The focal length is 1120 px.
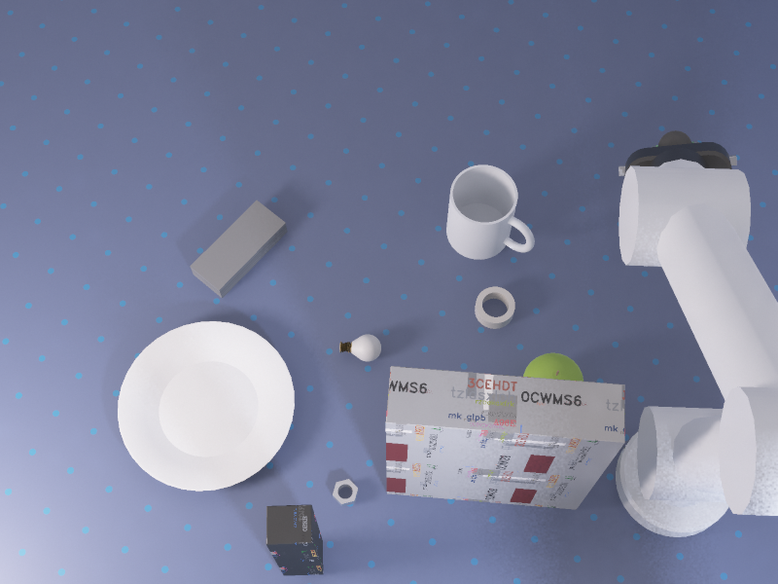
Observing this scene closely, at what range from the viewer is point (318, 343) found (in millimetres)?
1336

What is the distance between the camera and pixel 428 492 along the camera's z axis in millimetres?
1238

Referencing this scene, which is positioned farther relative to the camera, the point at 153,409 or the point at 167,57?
the point at 167,57

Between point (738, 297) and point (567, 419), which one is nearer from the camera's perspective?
point (738, 297)

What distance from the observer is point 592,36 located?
4.942ft

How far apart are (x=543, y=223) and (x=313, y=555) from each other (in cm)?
52.2

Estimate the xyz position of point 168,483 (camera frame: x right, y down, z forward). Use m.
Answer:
(-0.246, 0.213, 1.247)

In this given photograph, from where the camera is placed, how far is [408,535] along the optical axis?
1246 mm

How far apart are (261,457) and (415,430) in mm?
304

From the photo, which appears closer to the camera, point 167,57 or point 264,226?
point 264,226

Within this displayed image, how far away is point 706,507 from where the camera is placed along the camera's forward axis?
1223mm

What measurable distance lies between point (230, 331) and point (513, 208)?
362 millimetres

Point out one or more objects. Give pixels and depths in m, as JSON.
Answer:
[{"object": "bulb", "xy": [363, 347], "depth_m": 1.301}, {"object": "block", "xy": [238, 248], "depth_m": 1.356}]

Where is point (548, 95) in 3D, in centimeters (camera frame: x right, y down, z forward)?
(20.9, -25.8, 147.0)

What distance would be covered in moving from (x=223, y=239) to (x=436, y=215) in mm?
266

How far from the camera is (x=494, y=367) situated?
132.3 centimetres

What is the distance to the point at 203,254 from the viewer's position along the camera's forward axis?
1.353 metres

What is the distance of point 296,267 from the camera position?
4.510 ft
